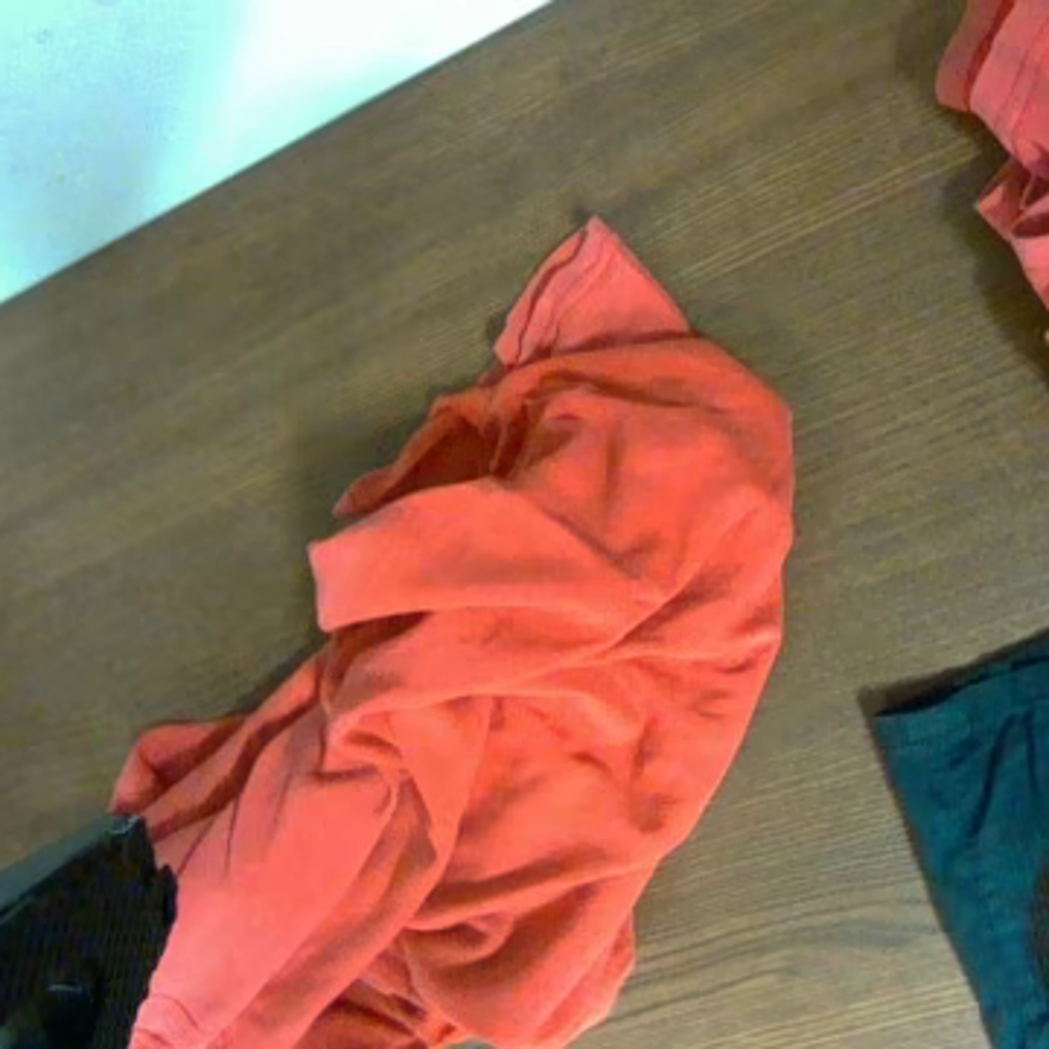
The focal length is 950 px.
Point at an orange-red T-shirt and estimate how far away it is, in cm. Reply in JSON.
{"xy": [546, 642], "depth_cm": 33.6}
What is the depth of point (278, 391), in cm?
44.4
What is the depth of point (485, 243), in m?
0.422
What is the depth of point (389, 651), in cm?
33.8
